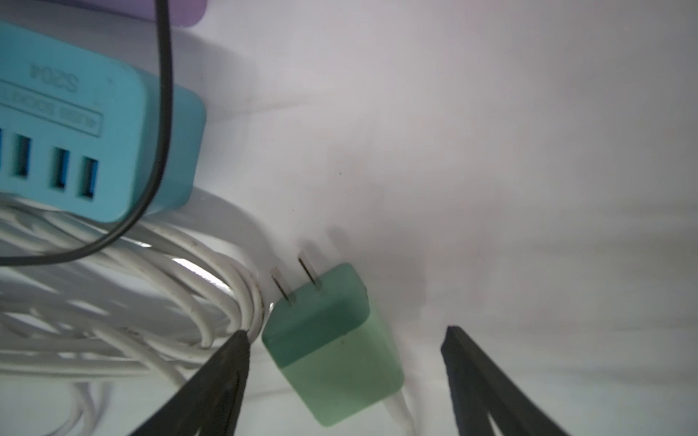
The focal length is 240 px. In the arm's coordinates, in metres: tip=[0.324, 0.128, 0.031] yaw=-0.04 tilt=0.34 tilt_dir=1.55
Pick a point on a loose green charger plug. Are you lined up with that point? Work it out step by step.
Loose green charger plug: at (332, 347)
Spot straight below the gripper: (342, 348)
Gap right in the picture ≈ -0.003 m
Gap up in the picture ≈ 0.008 m
Picture right, in the arm's axes = (cos(yaw), sin(yaw)) = (cos(-0.04), sin(-0.04)) = (0.999, -0.040)
Picture up, in the arm's axes = (-sin(yaw), cos(yaw)) = (0.040, 0.999)
Move = gap right × picture right + gap up × picture up = -0.003 × (0.999, -0.040) + 0.008 × (0.040, 0.999) = (-0.003, 0.008) m
Target = tip + move = (0.324, 0.128) + (-0.003, 0.008) = (0.321, 0.136) m
Distance to move = √((-0.003)² + 0.008²) = 0.009 m
Lined up (within 0.02 m)? 0.009 < 0.02, so yes
